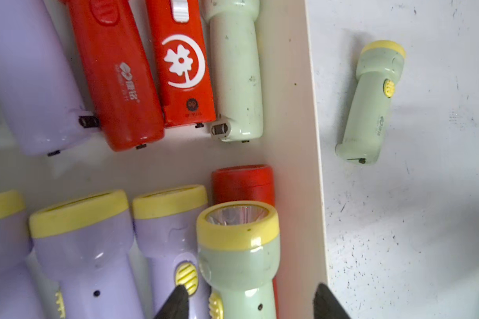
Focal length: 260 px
The hand-frame displacement from the fingertips to the pale green flashlight located at (382, 56) is 14 cm to the right, 4 cm up and 22 cm forward.
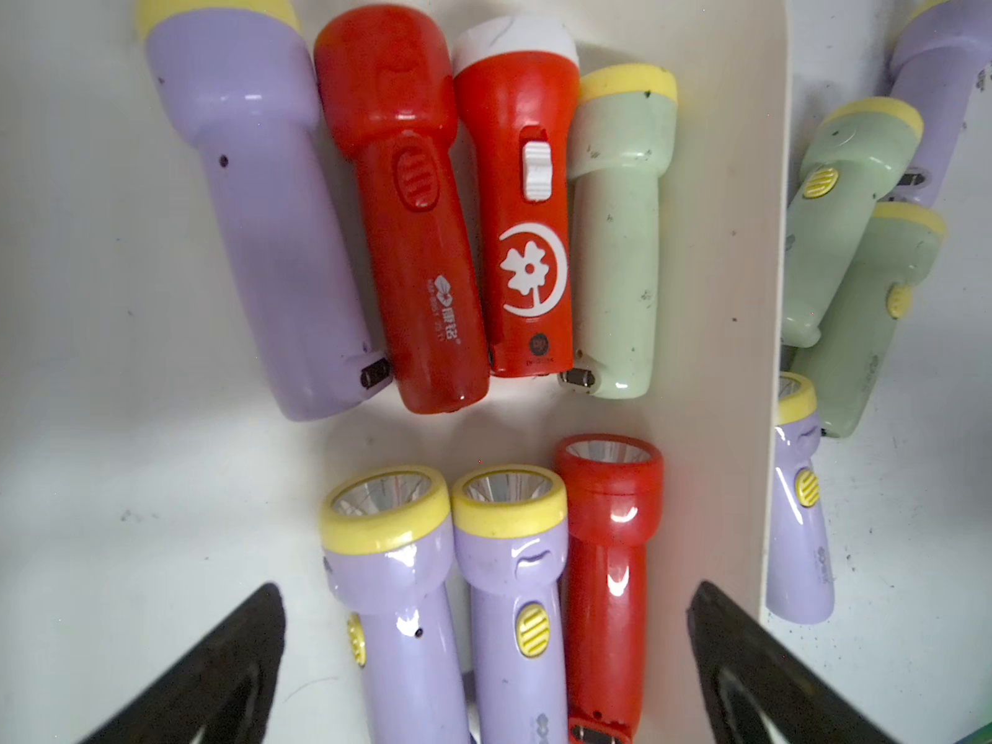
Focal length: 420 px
The hand-frame displacement from the fingertips to the lilac-bodied flashlight located at (228, 57) is 7 cm to the left, 11 cm up and 7 cm forward.
